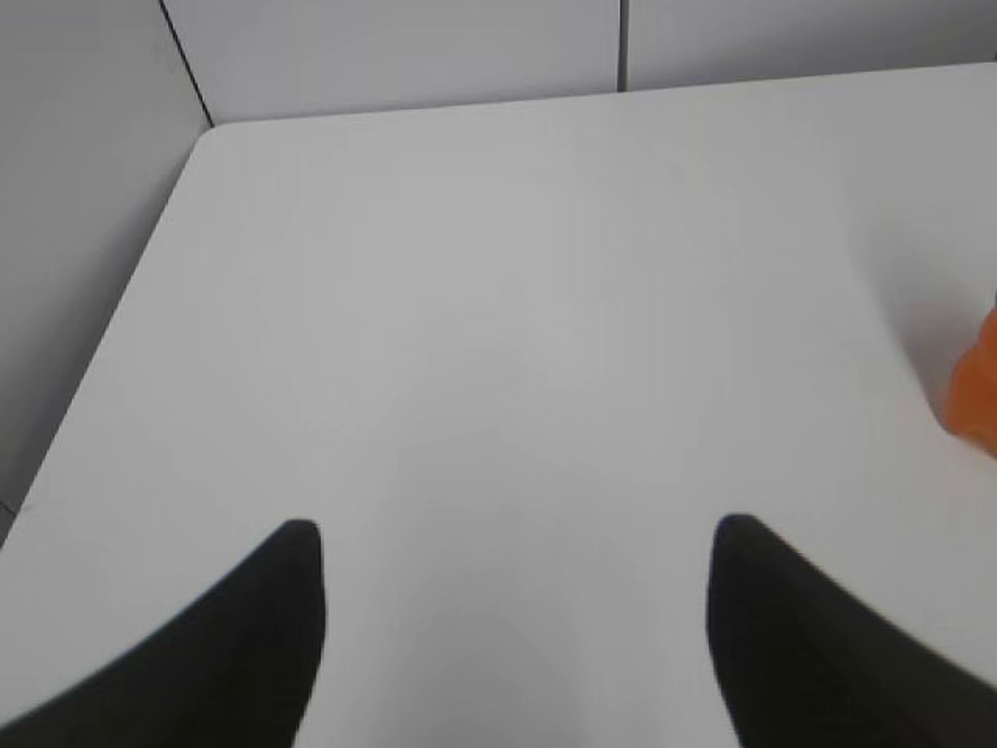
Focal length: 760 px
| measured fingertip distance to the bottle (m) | 0.373 |
